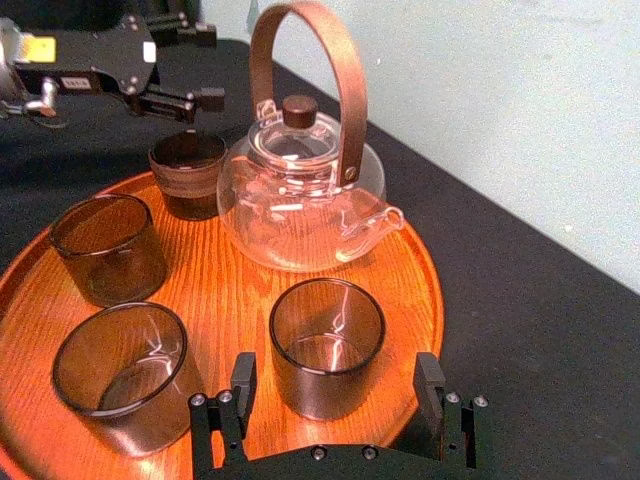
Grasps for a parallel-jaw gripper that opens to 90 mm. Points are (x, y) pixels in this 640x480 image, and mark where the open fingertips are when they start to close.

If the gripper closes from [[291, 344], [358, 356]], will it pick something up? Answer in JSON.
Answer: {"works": false, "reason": "too_narrow"}

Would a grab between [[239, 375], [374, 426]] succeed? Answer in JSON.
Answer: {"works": false, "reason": "slips"}

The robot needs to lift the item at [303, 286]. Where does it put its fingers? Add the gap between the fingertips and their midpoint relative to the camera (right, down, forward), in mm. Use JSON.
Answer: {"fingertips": [[254, 344], [395, 356]], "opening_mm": 86, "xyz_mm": [2, 63, 239]}

